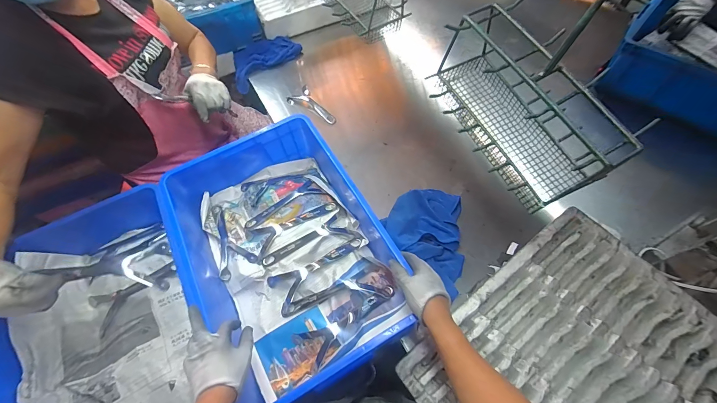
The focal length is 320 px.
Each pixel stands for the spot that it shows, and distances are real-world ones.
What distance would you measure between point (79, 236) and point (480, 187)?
0.962 m

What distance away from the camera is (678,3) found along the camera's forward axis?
899 mm

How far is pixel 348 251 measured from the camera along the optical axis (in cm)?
70.2

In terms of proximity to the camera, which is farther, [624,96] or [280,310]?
[624,96]

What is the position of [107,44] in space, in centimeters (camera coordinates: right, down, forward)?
(-50.3, -31.5, 63.2)

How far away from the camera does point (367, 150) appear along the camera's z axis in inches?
37.03

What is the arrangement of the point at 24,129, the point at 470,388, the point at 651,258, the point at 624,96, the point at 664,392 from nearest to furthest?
the point at 470,388, the point at 664,392, the point at 24,129, the point at 651,258, the point at 624,96

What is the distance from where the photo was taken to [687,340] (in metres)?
0.590

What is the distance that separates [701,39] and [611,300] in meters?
0.851

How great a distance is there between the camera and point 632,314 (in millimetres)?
643

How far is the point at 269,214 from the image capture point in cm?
74.4

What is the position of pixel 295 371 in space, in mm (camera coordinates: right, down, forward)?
(-119, 323, 600)

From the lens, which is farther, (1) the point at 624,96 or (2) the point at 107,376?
(1) the point at 624,96

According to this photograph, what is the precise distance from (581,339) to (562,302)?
7.2 centimetres

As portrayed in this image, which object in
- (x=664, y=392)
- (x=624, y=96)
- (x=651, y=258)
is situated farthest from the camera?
(x=624, y=96)

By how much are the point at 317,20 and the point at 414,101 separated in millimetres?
544

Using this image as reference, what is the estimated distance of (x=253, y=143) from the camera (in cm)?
72.6

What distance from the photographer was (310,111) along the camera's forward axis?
41.57 inches

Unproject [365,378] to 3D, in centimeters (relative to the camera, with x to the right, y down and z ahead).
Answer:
(2.1, 51.0, 91.0)

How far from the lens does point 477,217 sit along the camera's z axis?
0.826 metres

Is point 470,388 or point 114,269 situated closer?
point 470,388

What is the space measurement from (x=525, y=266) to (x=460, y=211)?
215 mm

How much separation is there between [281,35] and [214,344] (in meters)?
1.115
